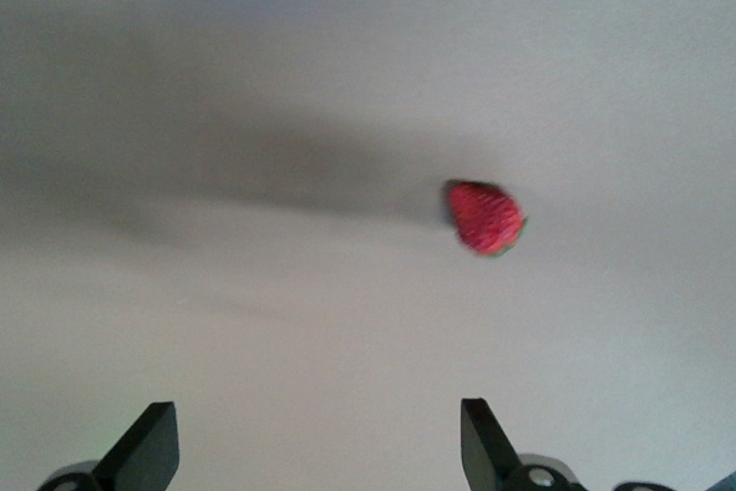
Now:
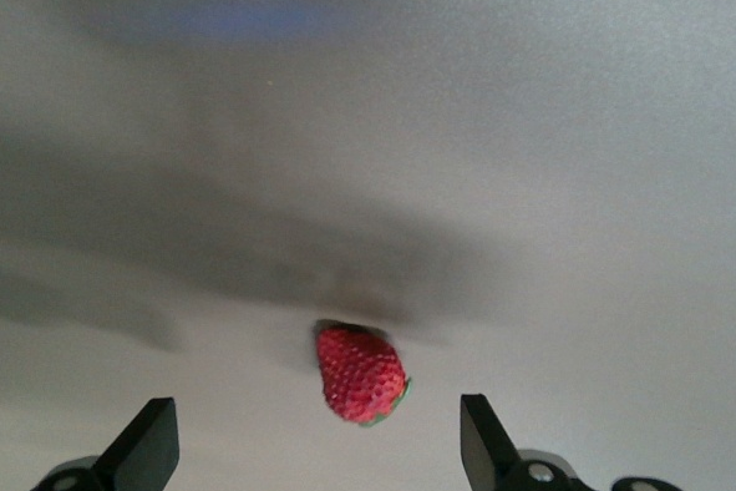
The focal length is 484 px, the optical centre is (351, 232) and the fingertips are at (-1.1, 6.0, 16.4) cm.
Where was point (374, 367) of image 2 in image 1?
[499, 207]
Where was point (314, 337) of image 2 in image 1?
[445, 193]
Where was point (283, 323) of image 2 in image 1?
[418, 186]
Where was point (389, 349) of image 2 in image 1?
[507, 194]
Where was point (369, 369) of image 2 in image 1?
[495, 209]
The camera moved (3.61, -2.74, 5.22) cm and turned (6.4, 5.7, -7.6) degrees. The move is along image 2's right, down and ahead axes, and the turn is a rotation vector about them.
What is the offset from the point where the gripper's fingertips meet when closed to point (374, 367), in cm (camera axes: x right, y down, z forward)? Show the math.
Match in image 1: (499, 207)
Lens distortion: small
Corrected for the turn = (499, 207) rotated by (-6.4, -5.7, 7.6) degrees = (447, 277)
Shift in y = 277 - 367 = -90 px
Pixels from centre = 277 - 232 = 45 px
Depth = (focal length * move down - pixels from centre * move ahead) / shift = (484 * (-2.74) - 45 * 5.22) / (-90) = (-1326.16 - 234.9) / (-90) = -1561.06 / (-90) = 17.3 cm
Right of the camera = (x - centre x) * depth / focal length = (374 - 351) * 17.3 / 484 = 0.8 cm
Down from the camera = (y - centre y) * depth / focal length = (367 - 232) * 17.3 / 484 = 4.8 cm
From the fingertips = (right, down, depth) - fingertips = (0.8, 4.8, 17.3) - (-1.1, 6.0, 16.4) = (1.9, -1.2, 0.9) cm
Would the fingertips close on that exact spot? maybe
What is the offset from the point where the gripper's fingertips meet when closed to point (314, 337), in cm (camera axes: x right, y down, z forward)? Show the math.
Match in image 1: (445, 193)
Lens distortion: small
Corrected for the turn = (445, 193) rotated by (-6.4, -5.7, 7.6) degrees = (396, 257)
Shift in x = 396 - 314 = 82 px
Pixels from centre = 396 - 351 = 45 px
Depth = (focal length * move right - pixels from centre * move ahead) / shift = (484 * 3.61 - 45 * 5.22) / 82 = (1747.24 - 234.9) / 82 = 1512.34 / 82 = 18.4 cm
Right of the camera = (x - centre x) * depth / focal length = (314 - 351) * 18.4 / 484 = -1.4 cm
Down from the camera = (y - centre y) * depth / focal length = (337 - 232) * 18.4 / 484 = 4.0 cm
From the fingertips = (right, down, depth) - fingertips = (-1.4, 4.0, 18.4) - (-1.1, 6.0, 16.4) = (-0.3, -2.0, 2.0) cm
Would the fingertips close on that exact spot? no
